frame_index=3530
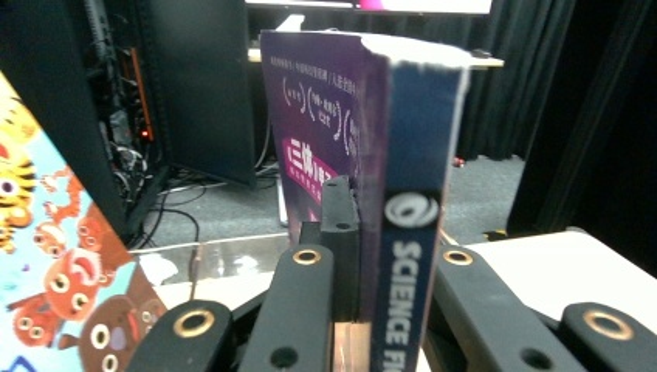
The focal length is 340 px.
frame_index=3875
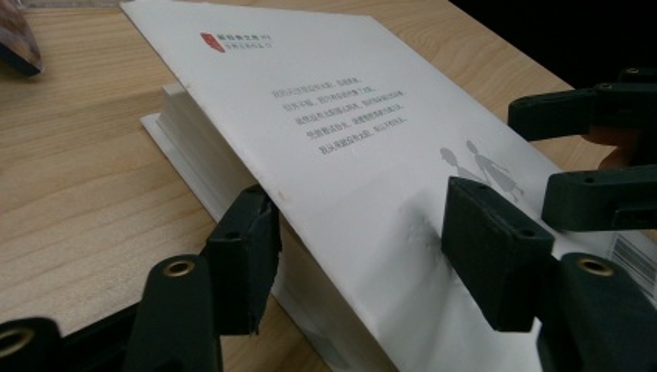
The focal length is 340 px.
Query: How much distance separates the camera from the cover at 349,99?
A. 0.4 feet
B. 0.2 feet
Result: A
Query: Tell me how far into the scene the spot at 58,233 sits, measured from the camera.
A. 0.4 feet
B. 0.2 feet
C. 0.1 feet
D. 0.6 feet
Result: A
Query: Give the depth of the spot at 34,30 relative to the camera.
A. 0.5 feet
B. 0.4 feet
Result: A
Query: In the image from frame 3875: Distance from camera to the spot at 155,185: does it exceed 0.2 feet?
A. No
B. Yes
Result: B
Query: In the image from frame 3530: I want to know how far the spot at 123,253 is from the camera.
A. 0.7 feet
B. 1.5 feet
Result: A
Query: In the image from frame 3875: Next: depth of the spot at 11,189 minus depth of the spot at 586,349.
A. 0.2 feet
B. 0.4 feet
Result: A
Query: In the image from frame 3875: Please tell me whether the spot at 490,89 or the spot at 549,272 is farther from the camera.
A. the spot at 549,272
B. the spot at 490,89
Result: B
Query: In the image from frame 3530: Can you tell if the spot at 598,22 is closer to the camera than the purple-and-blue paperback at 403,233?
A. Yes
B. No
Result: B
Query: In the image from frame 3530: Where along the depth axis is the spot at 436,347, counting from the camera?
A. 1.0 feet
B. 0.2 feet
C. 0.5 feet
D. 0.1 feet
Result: B
